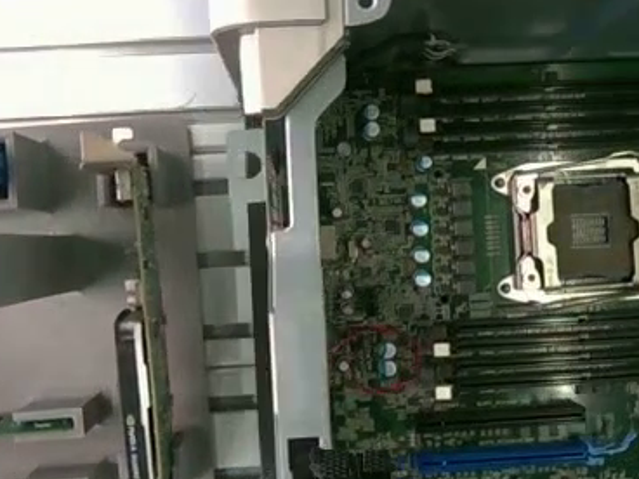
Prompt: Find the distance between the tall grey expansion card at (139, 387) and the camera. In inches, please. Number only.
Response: 11.7

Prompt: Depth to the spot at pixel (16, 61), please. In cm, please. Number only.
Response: 37.7

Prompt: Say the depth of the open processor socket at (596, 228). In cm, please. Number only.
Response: 36.4

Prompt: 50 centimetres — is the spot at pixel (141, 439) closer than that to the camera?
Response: yes

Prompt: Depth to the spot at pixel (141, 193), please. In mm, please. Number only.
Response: 308

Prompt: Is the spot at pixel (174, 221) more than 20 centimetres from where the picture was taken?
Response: yes

